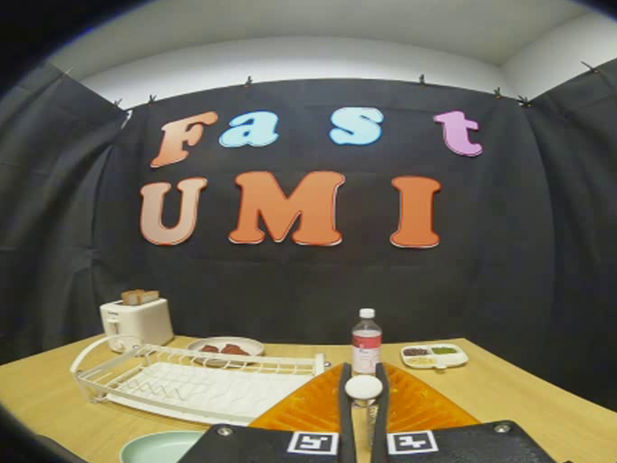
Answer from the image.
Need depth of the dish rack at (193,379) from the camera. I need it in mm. Around 491 millimetres
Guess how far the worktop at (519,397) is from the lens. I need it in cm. Around 33.7 centimetres
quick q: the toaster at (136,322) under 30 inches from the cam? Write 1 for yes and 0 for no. 1
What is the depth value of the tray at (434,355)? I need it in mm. Around 613 millimetres
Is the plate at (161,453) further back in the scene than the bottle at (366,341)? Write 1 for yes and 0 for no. 0
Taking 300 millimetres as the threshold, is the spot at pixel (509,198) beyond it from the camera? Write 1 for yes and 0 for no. 1
